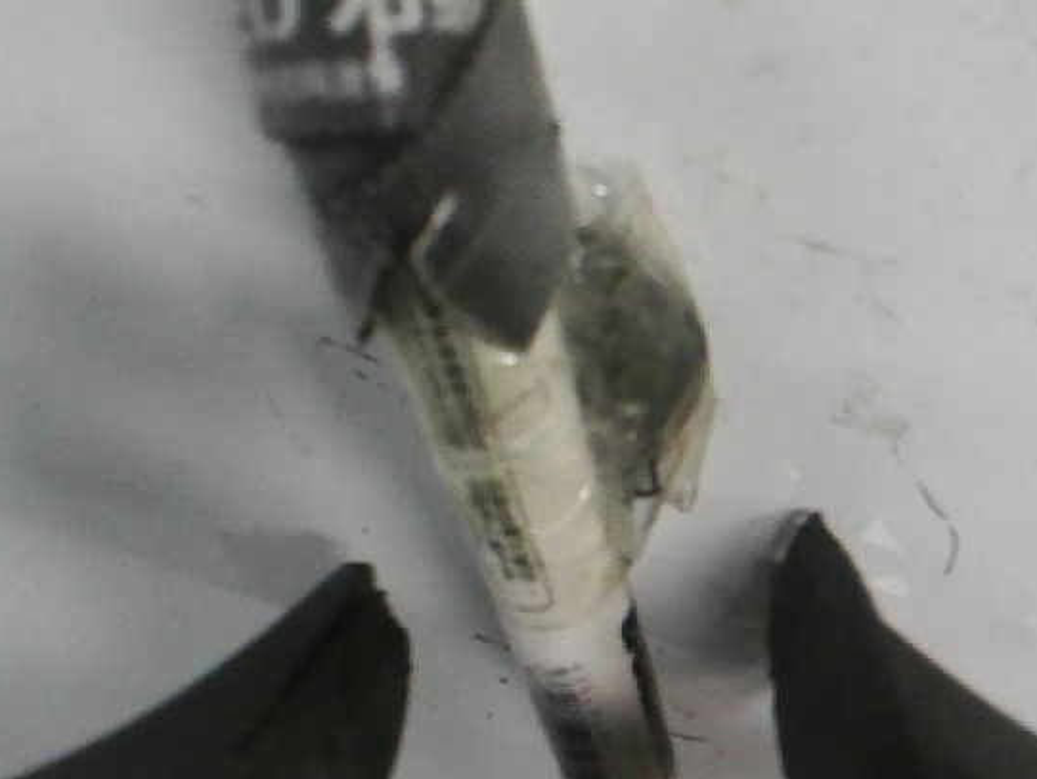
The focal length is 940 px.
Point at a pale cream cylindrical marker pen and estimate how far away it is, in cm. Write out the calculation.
Pixel: (553, 556)
Edges: (432, 457), (705, 331)
Span in pixels = √((705 - 432)² + (457 - 331)²) = 301 px
True span ≈ 3.1 cm
Depth = focal length · true span / span in pixels = 940 · 3.1 / 301 = 9.7 cm
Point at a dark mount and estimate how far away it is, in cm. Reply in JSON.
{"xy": [410, 136], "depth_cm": 6.7}
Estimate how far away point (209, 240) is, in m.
0.109
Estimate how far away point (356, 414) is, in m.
0.119
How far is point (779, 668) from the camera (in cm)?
11.4
